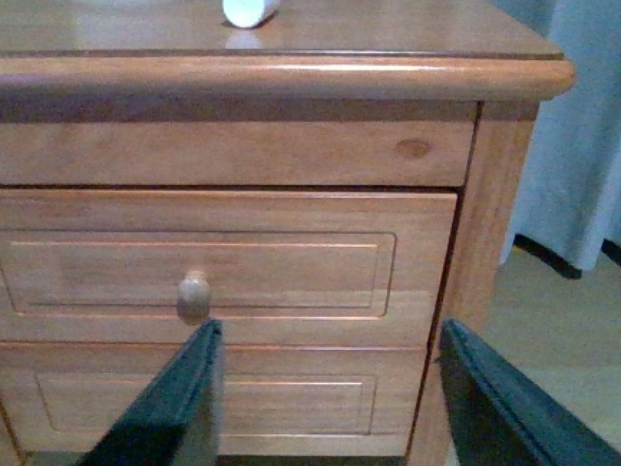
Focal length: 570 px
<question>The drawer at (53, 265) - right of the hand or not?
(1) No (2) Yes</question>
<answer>(1) No</answer>
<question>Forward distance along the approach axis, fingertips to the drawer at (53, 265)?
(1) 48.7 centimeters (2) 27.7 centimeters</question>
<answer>(2) 27.7 centimeters</answer>
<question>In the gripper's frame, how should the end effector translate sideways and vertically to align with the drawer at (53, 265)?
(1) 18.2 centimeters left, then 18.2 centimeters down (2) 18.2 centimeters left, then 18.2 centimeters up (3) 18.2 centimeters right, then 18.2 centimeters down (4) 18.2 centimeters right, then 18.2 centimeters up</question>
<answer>(1) 18.2 centimeters left, then 18.2 centimeters down</answer>
